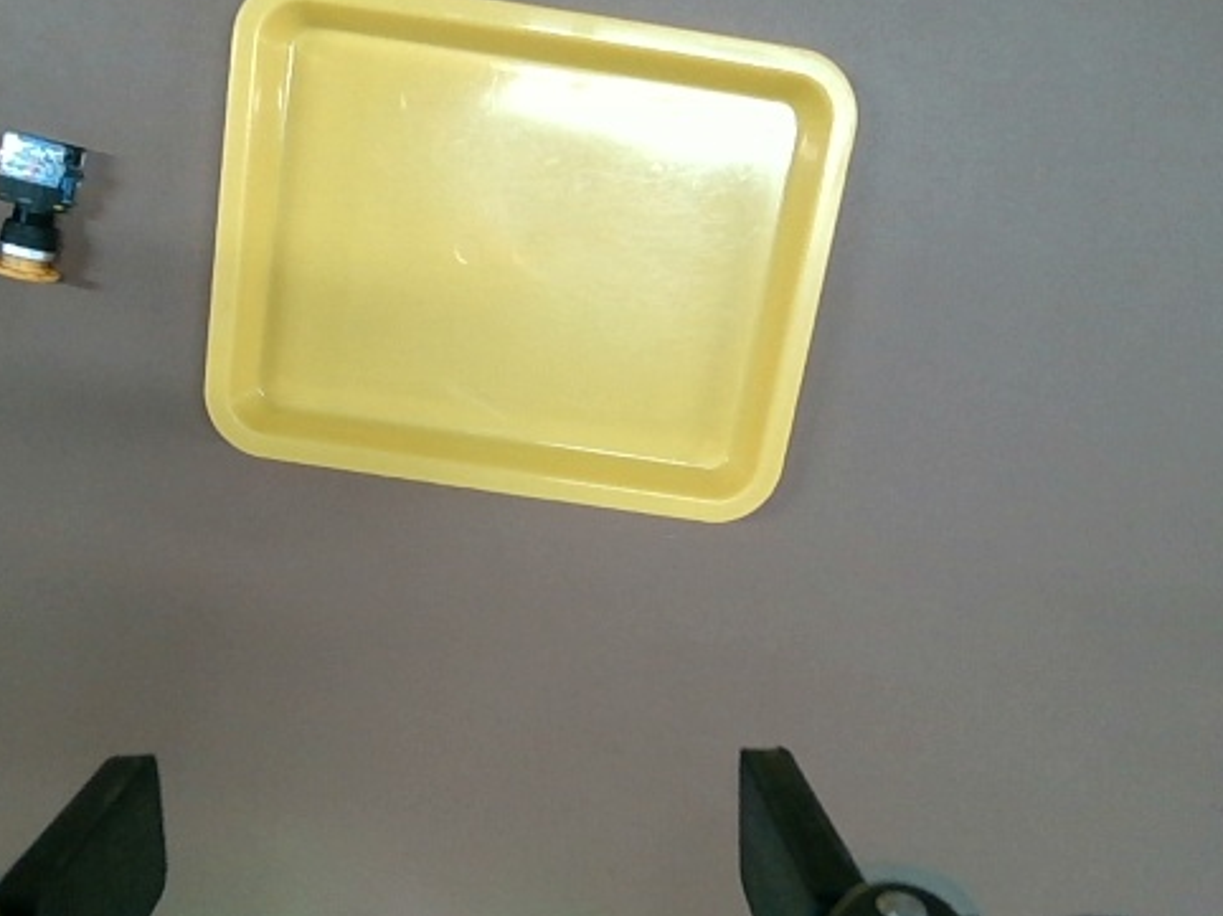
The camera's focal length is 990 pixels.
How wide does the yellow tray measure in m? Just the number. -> 0.329
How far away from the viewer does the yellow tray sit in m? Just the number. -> 0.565
